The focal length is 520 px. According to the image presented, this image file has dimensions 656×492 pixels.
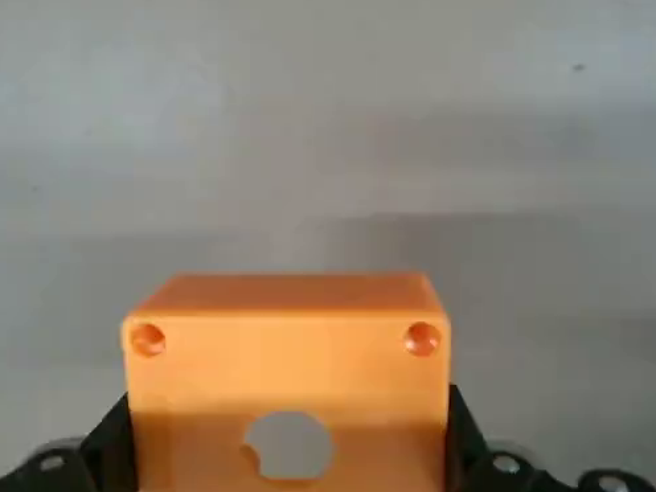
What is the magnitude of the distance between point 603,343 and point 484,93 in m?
0.16

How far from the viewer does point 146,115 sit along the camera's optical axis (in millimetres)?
272

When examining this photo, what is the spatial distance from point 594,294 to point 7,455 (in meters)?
0.37

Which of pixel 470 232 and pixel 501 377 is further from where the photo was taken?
pixel 501 377

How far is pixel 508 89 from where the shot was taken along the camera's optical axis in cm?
26.8

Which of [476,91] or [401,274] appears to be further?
[476,91]

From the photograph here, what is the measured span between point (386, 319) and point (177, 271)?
202 millimetres

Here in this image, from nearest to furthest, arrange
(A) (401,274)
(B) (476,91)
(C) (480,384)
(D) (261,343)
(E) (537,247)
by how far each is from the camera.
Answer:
(D) (261,343), (A) (401,274), (B) (476,91), (E) (537,247), (C) (480,384)

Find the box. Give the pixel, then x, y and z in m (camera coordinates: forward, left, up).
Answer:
(287, 380), at (0.120, 0.009, -0.031)

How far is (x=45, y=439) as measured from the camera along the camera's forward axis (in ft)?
1.05

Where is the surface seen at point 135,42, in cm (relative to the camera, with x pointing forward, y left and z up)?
(26.3, 10.1, 10.6)

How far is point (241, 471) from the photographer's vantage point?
125 mm

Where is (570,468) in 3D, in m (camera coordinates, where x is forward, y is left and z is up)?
(0.322, -0.151, -0.139)

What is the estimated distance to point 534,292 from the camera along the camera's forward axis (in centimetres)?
29.5

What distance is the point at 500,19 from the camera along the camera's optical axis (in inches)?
10.20

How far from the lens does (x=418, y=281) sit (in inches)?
5.68

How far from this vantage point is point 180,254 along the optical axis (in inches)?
11.44

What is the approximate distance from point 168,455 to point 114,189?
0.638ft
